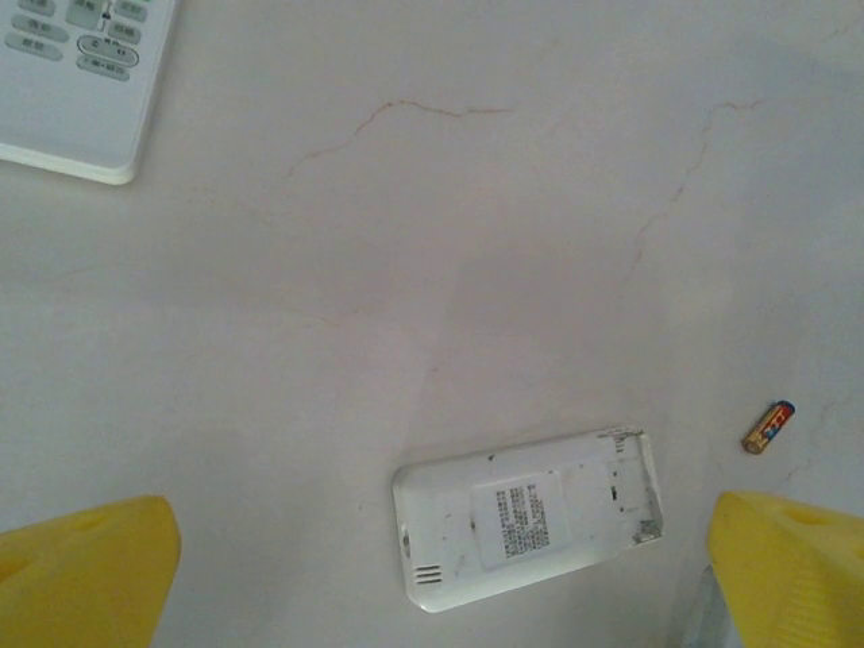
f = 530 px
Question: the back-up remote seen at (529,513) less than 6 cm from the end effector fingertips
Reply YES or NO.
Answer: NO.

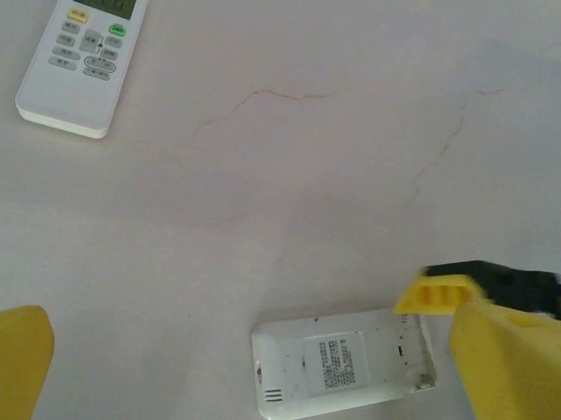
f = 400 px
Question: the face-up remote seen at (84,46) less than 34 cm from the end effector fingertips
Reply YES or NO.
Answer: YES.

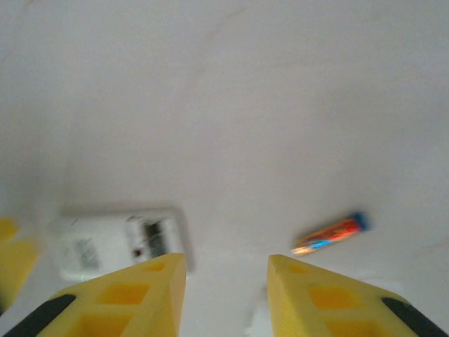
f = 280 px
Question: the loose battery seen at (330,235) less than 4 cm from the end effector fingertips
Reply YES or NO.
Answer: NO.

